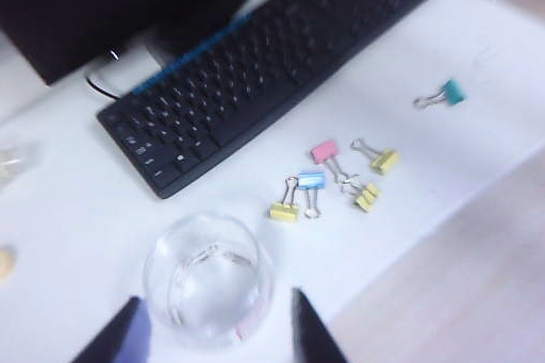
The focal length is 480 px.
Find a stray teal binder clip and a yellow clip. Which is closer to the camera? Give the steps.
Stray teal binder clip: pixel (450, 94), depth ≈ 52.7 cm
Yellow clip: pixel (280, 211), depth ≈ 47.3 cm
Depths: 47.3 < 52.7
Closer: yellow clip
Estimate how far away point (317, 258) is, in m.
0.449
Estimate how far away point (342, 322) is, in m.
0.464
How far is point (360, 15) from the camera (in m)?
0.598
